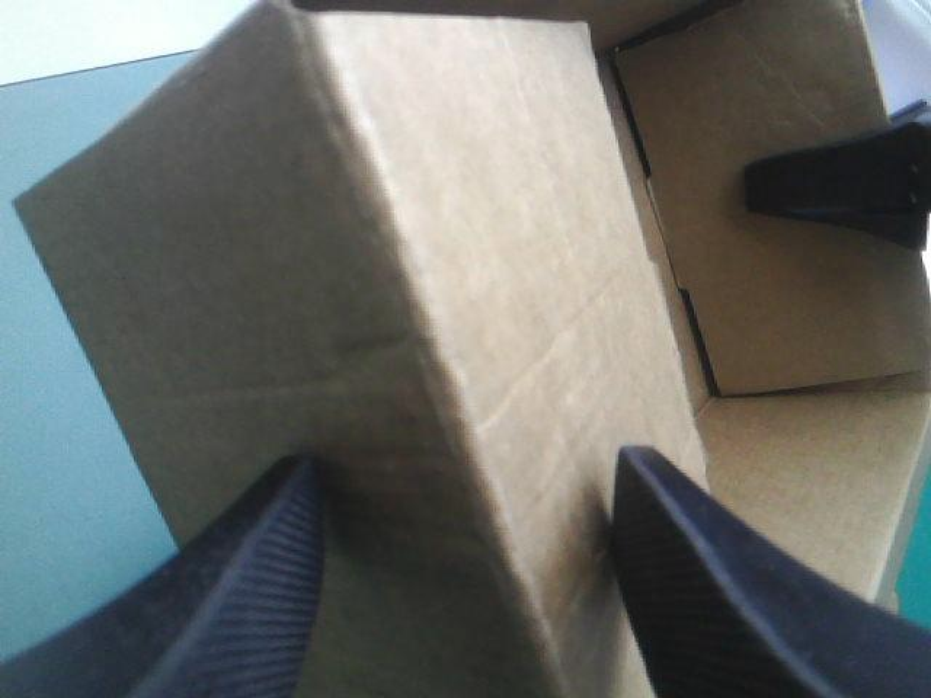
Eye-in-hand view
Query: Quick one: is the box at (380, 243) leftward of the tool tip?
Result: Yep.
